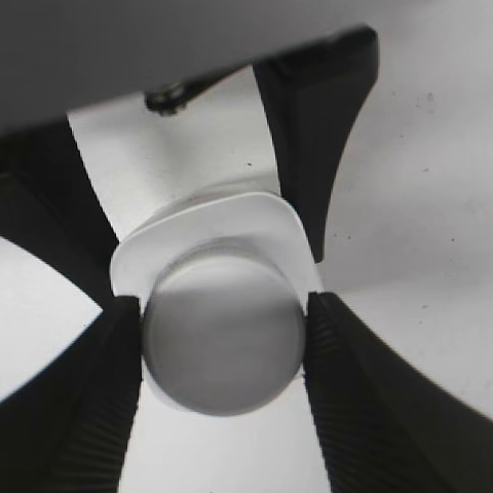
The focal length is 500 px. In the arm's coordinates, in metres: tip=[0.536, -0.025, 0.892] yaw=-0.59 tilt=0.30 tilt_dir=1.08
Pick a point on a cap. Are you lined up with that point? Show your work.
Cap: pixel (221, 349)
Where the gripper would land: (225, 333)
Offset right in the image ≈ -0.001 m
Offset up in the image ≈ -0.003 m
Image right, in the arm's axes = (cos(yaw), sin(yaw)) = (cos(-0.59), sin(-0.59)) = (0.831, -0.556)
Image up, in the arm's axes = (-sin(yaw), cos(yaw)) = (0.556, 0.831)
Move = offset right × image right + offset up × image up = -0.001 × (0.831, -0.556) + (-0.003) × (0.556, 0.831) = (-0.002, -0.002) m
Goal = tip + move = (0.536, -0.025) + (-0.002, -0.002) = (0.534, -0.027) m
Distance to move = √((-0.002)² + (-0.002)²) = 0.003 m
Lined up (within 0.02 m)? 0.003 < 0.02, so yes
